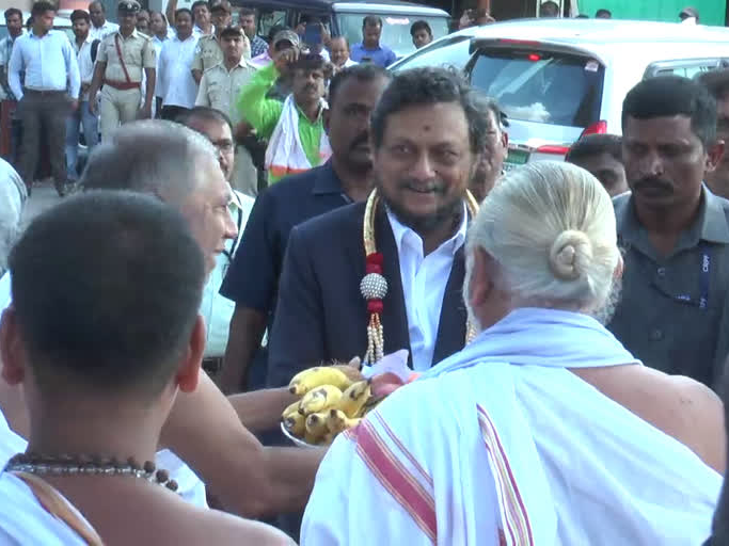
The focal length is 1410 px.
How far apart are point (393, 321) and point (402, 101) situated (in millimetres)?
613

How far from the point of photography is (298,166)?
803cm

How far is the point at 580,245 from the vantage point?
8.42 ft

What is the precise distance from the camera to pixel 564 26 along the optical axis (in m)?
10.4

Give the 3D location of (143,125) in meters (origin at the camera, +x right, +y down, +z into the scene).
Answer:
(-0.50, -0.33, 3.17)

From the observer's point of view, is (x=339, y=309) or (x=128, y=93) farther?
(x=128, y=93)

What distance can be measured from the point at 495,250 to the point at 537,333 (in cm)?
18

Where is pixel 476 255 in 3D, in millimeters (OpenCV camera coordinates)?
(215, -34, 2711)

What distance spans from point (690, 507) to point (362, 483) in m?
0.58

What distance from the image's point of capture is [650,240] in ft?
12.8

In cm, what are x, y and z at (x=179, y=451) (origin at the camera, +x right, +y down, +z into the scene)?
(-36, 35, 276)

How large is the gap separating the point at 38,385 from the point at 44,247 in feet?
0.64

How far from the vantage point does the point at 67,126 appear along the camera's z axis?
15.1 metres

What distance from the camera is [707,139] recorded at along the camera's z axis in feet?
13.6

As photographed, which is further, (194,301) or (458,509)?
(458,509)

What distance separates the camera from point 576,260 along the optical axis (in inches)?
101

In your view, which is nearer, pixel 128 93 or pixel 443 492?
pixel 443 492

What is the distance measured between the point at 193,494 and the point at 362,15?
15230 millimetres

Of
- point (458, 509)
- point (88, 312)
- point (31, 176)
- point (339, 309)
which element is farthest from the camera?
point (31, 176)

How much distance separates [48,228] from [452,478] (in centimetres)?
88

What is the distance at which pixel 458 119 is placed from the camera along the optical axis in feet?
12.7

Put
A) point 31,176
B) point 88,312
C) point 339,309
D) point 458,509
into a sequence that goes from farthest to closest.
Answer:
point 31,176 → point 339,309 → point 458,509 → point 88,312

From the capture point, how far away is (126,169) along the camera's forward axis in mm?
2965
